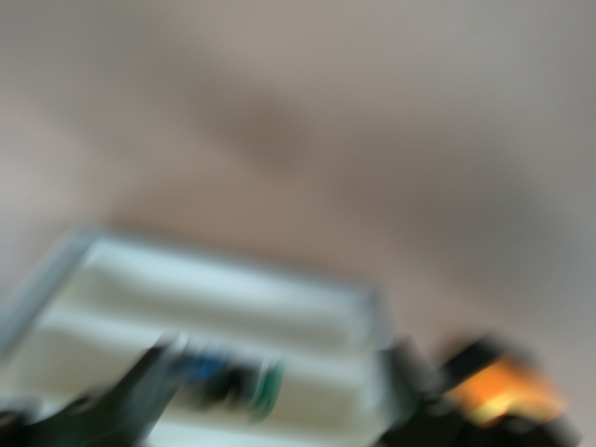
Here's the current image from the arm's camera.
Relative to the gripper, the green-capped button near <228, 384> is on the left.
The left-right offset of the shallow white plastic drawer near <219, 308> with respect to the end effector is 67 millimeters left.
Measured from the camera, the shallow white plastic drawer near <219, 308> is 342 millimeters away.
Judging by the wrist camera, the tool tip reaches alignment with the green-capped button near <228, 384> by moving down.
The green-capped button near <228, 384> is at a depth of 262 millimeters.
